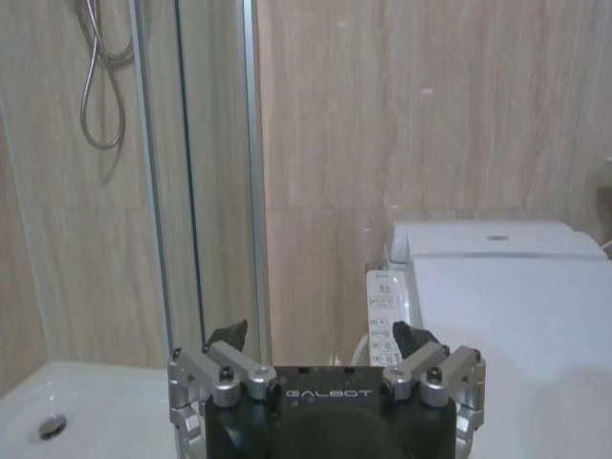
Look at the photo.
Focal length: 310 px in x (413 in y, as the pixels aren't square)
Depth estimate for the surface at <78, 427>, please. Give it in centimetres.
98.7

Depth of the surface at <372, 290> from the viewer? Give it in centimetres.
70.1

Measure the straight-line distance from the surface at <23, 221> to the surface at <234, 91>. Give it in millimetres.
874

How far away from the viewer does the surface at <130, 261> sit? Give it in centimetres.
107.9

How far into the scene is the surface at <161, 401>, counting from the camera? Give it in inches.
40.9

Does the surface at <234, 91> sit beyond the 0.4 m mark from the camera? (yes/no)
yes

